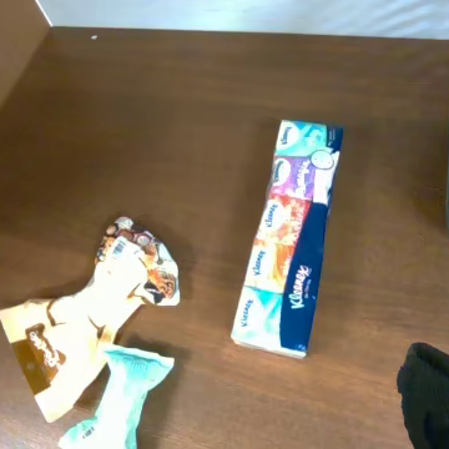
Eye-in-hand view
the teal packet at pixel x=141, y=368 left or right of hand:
left
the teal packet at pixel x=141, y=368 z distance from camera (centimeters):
41.7
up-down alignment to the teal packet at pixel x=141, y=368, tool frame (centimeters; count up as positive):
-24.4
